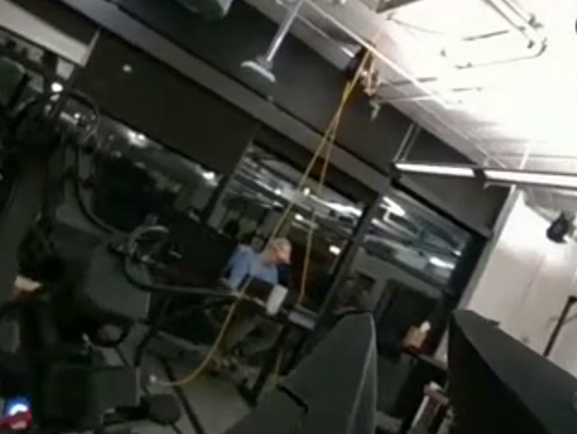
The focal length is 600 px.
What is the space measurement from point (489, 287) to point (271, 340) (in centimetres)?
177.2

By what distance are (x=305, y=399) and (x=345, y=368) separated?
0.010 meters

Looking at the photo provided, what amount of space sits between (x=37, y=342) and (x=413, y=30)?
12.121 ft

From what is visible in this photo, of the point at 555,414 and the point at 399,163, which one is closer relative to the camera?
the point at 555,414

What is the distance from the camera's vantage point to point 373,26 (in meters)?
3.948

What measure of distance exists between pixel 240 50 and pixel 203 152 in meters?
0.792

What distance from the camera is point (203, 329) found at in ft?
13.786

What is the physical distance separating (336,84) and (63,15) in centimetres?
192.8

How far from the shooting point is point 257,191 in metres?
4.539

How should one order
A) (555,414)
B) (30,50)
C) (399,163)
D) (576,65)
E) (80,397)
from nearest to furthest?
(555,414) → (80,397) → (576,65) → (30,50) → (399,163)

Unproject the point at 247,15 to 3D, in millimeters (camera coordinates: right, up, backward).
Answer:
(-278, 1471, -4507)

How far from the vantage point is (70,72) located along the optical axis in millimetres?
4195

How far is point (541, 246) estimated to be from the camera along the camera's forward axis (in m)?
4.609

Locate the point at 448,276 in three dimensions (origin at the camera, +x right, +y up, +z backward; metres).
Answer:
(1.347, -0.491, -4.870)

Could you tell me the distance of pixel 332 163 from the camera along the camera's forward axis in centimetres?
468.5

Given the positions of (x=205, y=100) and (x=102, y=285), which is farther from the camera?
(x=205, y=100)

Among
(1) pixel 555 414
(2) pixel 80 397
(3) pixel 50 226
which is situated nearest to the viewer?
(1) pixel 555 414

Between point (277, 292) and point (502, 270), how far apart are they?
186.4 cm

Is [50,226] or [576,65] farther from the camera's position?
[576,65]

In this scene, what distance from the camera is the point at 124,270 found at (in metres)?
0.523

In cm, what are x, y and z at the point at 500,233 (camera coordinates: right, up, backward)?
(172.0, -13.1, -466.8)

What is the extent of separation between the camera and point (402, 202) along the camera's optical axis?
4.809 metres

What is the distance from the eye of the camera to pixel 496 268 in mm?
4624
